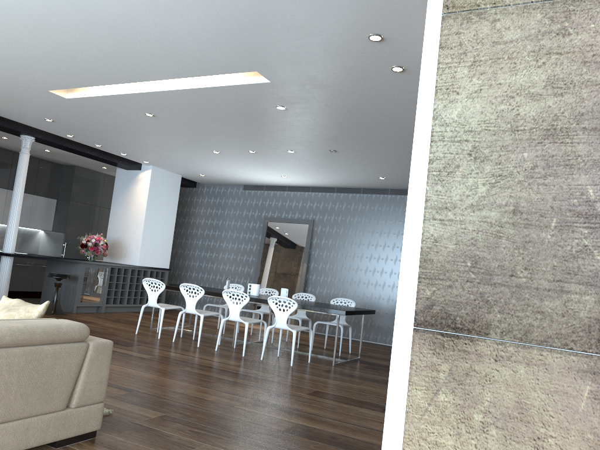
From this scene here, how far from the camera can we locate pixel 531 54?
1534 millimetres

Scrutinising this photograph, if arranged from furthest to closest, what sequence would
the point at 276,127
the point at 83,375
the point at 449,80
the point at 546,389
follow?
the point at 276,127 > the point at 83,375 > the point at 449,80 > the point at 546,389

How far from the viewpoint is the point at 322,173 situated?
942 cm

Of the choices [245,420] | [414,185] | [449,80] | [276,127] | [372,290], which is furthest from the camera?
[372,290]

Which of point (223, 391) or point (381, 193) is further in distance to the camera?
point (381, 193)

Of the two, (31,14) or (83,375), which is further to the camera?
(31,14)

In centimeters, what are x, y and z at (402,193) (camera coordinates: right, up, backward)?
(202, 62, -1020)

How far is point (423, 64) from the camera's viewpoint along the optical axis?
8.40 feet

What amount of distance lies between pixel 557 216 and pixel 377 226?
8.79 meters

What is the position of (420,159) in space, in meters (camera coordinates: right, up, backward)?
(0.58, 0.31, -2.48)

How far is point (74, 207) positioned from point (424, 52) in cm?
1076

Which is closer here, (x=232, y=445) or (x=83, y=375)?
(x=83, y=375)

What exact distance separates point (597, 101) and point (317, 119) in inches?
194

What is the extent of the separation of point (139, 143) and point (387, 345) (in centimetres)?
577

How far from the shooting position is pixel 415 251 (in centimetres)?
242

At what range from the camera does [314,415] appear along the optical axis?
4257 millimetres

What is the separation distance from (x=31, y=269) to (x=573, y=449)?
37.4ft

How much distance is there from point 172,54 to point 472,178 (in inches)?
154

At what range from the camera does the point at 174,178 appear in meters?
11.2

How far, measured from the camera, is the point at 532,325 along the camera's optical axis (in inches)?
56.5

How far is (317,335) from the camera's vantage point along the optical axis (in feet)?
33.1

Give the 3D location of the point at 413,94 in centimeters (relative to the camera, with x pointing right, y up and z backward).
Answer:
(111, 128, -508)

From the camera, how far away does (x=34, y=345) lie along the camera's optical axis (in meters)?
2.77
